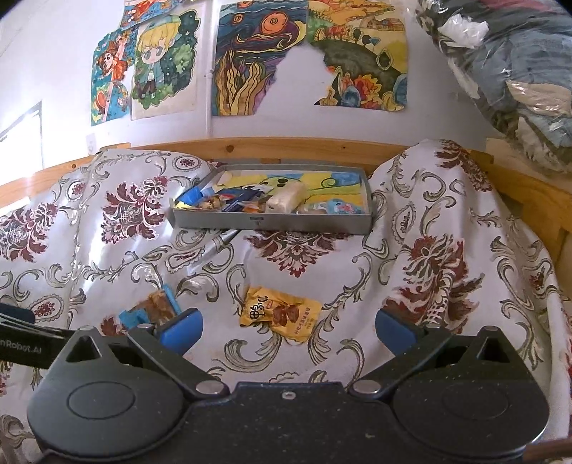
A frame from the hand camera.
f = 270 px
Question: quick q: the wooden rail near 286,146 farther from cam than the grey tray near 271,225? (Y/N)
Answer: Y

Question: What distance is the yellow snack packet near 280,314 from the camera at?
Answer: 32.8 cm

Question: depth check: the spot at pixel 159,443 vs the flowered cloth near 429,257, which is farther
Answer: the flowered cloth near 429,257

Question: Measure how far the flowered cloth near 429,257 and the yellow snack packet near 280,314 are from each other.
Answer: 19.7 cm

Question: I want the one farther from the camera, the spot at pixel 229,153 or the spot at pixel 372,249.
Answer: the spot at pixel 229,153

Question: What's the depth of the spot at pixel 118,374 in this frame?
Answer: 5.2 cm

